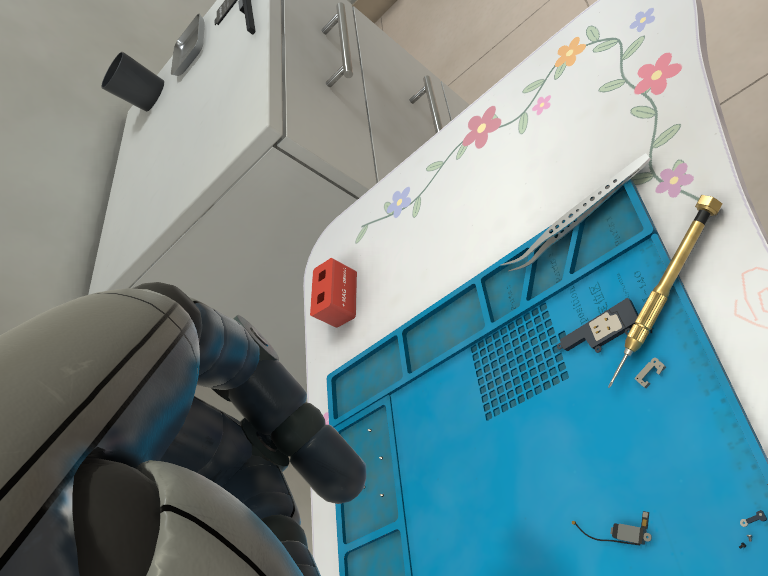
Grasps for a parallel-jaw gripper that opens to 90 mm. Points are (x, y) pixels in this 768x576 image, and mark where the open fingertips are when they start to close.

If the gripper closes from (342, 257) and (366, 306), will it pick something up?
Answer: No

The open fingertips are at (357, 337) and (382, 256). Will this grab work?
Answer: No

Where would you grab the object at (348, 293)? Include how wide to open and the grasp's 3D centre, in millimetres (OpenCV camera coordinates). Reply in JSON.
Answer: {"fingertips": [[327, 335], [353, 258]], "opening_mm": 77, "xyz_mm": [-40, 8, 631]}

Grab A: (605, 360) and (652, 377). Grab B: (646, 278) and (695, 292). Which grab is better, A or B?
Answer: B

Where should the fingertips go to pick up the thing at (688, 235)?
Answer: [[642, 289], [688, 303]]

